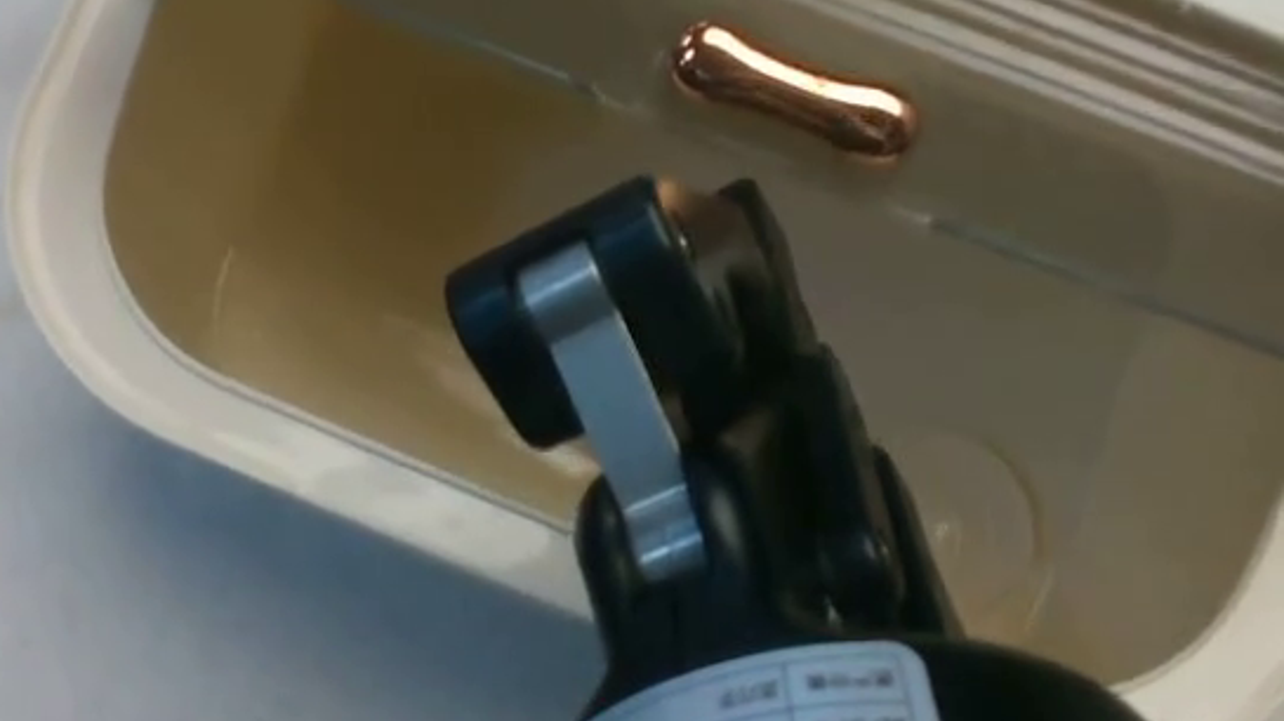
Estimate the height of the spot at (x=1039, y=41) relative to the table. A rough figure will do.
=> 24 cm
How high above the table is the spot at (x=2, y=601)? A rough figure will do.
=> 0 cm
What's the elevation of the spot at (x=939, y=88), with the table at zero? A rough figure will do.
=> 22 cm
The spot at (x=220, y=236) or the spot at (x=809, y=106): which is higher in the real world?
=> the spot at (x=809, y=106)
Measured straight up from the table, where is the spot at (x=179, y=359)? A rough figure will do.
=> 13 cm
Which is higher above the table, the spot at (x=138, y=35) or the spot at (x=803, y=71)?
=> the spot at (x=803, y=71)
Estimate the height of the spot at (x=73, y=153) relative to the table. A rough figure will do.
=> 14 cm
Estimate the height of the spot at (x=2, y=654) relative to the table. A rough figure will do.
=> 0 cm
